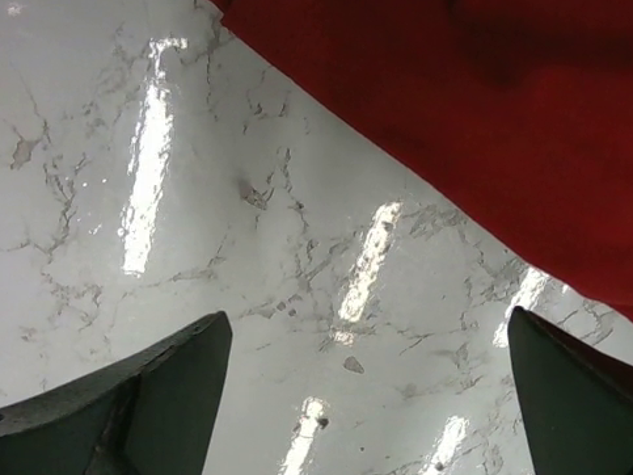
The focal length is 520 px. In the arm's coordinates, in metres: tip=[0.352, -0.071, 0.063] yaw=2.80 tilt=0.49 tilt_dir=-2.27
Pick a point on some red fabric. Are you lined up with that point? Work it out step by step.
Red fabric: pixel (583, 91)
Spot straight below the gripper: (342, 254)
Gap right in the picture ≈ 0.086 m
Gap up in the picture ≈ 0.058 m
Picture right, in the arm's axes = (cos(yaw), sin(yaw)) = (cos(2.80), sin(2.80)) = (-0.942, 0.335)
Picture up, in the arm's axes = (-sin(yaw), cos(yaw)) = (-0.335, -0.942)
Move = gap right * picture right + gap up * picture up = 0.086 * (-0.942, 0.335) + 0.058 * (-0.335, -0.942) = (-0.100, -0.026) m
New position = tip + move = (0.352, -0.071) + (-0.100, -0.026) = (0.252, -0.097) m
Distance to move = sqrt((-0.100)^2 + (-0.026)^2) = 0.103 m
Lined up (within 0.02 m)? 0.103 >= 0.02, so no
